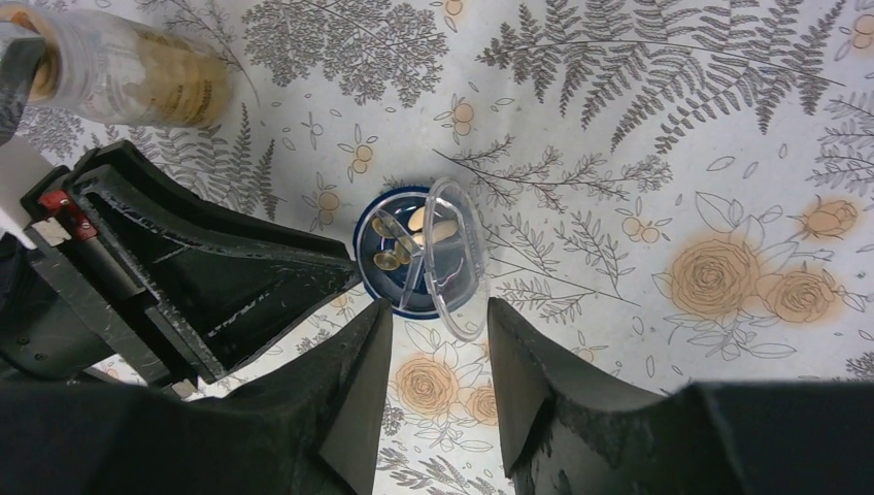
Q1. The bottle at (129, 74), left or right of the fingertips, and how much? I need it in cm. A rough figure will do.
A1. Something like 14 centimetres to the left.

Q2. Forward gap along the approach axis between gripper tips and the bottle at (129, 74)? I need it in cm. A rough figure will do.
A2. About 11 centimetres, forward only.

